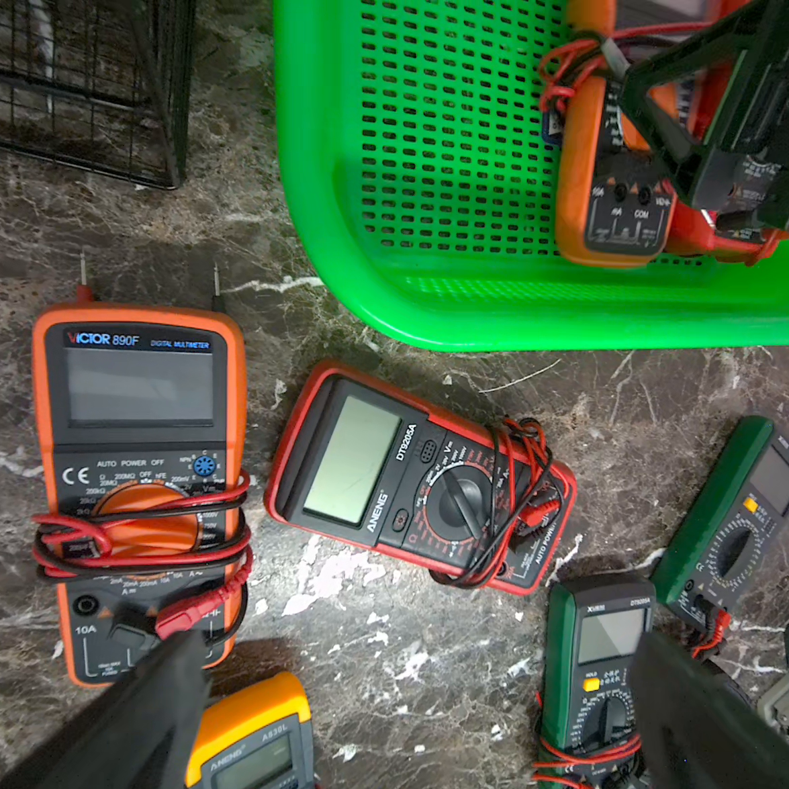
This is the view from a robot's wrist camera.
> Would nudging the camera leftward bring the black multimeter at (599, 608) closer to the middle of the view?
[A] no
[B] yes
A
> Suppose the red multimeter at (393, 477) got nudged directly away from the black multimeter at (599, 608). Would it move to the left or right in the image?
[A] right
[B] left
B
> Measuring in pixels up from the bottom edge of the photo, is the red multimeter at (393, 477) at a greater height than the yellow ANENG meter?
[A] yes
[B] no
A
> If the yellow ANENG meter slid steadily leftward across the picture while the red multimeter at (393, 477) stayed put, would their side-to-side gap shrink at first?
[A] yes
[B] no
B
> Rejecting the object shown lower in the frame, which of the red multimeter at (393, 477) or the yellow ANENG meter would be chosen?
[A] the red multimeter
[B] the yellow ANENG meter
A
> Where, left or right, would the orange multimeter at (143, 552) be in a left-right mirrored copy of the picture?
[A] left
[B] right
B
